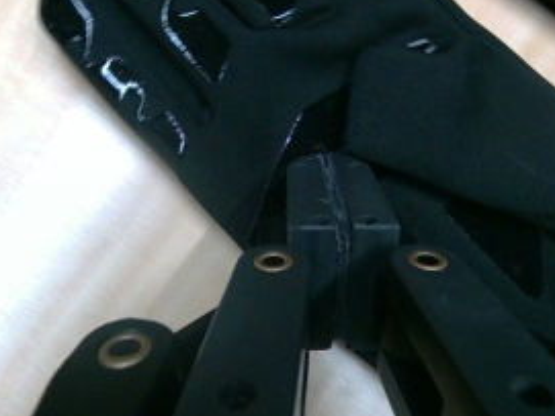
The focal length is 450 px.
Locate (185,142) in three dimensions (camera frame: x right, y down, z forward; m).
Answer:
(-0.021, -0.015, 0.102)

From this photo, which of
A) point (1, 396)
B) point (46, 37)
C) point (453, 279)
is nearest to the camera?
point (453, 279)

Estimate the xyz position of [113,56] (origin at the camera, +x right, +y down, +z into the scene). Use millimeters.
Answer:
(-39, -37, 108)

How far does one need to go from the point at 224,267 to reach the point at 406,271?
51 mm

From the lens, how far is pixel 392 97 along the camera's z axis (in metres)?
0.11

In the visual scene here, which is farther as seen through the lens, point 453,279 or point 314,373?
point 314,373

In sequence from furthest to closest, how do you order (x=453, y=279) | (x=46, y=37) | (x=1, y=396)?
1. (x=46, y=37)
2. (x=1, y=396)
3. (x=453, y=279)

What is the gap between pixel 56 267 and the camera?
0.10m

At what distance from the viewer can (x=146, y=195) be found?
4.43 inches

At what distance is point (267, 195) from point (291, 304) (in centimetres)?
3.9

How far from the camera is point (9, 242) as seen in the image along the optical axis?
4.16 inches

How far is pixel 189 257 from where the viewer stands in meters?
0.11

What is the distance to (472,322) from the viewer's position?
6.0 centimetres

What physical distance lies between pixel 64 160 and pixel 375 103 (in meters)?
0.08

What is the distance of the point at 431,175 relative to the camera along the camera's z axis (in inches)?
4.13

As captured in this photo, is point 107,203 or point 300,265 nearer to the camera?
point 300,265

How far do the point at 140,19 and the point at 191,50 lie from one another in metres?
0.02

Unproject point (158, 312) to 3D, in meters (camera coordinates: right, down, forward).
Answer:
(-0.028, 0.024, 0.106)

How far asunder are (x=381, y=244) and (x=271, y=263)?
20 mm

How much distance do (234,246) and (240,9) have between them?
0.06m

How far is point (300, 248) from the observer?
0.267 feet

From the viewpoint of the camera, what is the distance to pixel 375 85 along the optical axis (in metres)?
0.11

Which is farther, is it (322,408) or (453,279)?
(322,408)
